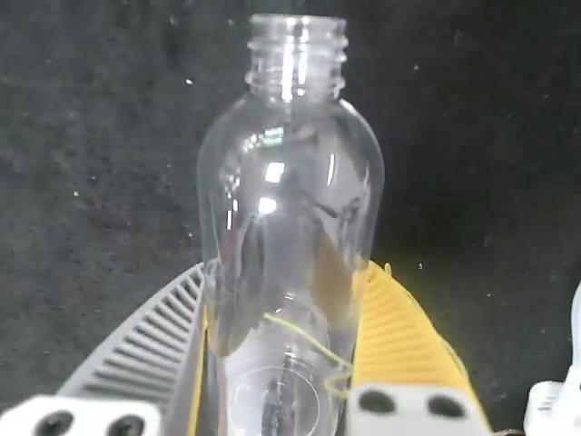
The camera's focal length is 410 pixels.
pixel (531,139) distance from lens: 119 millimeters
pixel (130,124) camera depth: 119 millimeters
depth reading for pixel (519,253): 134 millimeters
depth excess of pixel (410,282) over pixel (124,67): 27 millimeters
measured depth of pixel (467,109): 116 millimeters
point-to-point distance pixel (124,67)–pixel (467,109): 95 millimeters
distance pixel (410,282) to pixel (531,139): 56 millimeters
